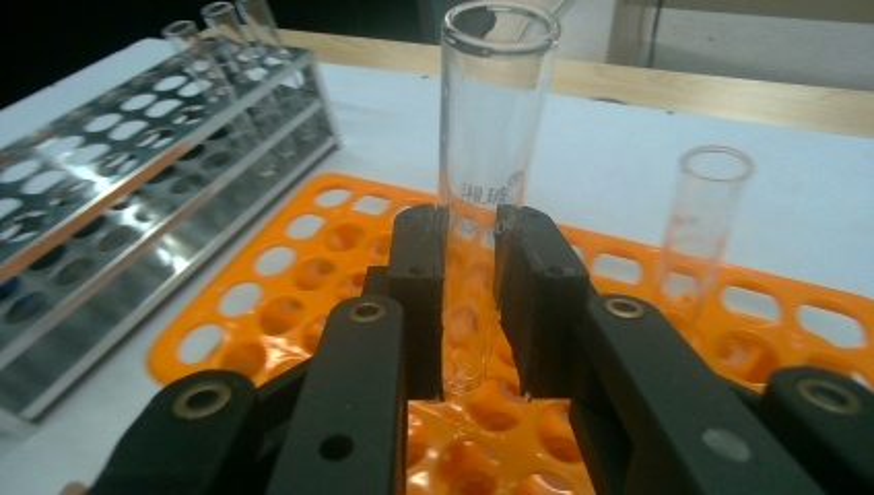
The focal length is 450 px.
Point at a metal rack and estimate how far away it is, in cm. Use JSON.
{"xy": [141, 180], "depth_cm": 21.4}
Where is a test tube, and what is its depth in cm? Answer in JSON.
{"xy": [718, 168], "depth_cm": 10.4}
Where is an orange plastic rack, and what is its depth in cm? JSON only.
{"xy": [493, 444], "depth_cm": 13.1}
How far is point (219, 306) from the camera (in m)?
0.185
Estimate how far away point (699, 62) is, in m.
1.686
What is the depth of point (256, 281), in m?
0.187
